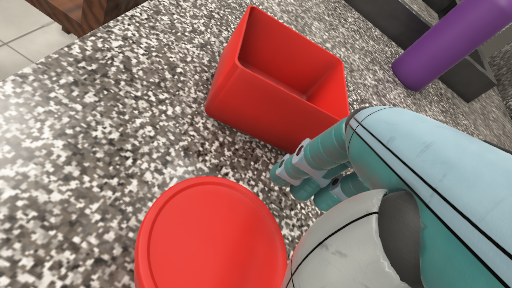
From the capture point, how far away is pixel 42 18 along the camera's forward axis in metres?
1.391

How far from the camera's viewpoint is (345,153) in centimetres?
15.5

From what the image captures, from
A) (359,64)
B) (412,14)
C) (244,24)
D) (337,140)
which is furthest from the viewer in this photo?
(412,14)

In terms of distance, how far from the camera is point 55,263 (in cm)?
20.3

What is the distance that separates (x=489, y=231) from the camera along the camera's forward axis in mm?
60

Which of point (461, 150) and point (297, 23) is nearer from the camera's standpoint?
point (461, 150)

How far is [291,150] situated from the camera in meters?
0.364

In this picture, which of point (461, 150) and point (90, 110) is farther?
point (90, 110)

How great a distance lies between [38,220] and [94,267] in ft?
0.162

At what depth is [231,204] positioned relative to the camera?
22.5 centimetres

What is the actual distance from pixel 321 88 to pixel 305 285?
1.161 ft

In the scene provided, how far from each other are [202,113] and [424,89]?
2.018ft

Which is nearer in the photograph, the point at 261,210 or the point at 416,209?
the point at 416,209

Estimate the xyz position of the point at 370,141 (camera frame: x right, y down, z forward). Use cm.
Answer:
(4.1, -0.1, 11.1)

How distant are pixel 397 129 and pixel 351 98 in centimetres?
44.6

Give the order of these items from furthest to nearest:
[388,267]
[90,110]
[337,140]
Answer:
1. [90,110]
2. [337,140]
3. [388,267]

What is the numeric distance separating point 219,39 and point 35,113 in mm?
250

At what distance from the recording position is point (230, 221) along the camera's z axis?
8.55 inches

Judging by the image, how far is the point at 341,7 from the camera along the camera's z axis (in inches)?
29.51

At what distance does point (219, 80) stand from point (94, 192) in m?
0.155

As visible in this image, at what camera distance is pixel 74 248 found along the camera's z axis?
0.212 metres

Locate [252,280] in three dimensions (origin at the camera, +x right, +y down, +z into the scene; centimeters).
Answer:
(-0.2, 8.9, 20.2)

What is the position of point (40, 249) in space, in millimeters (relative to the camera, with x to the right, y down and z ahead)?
(-141, 69, 203)
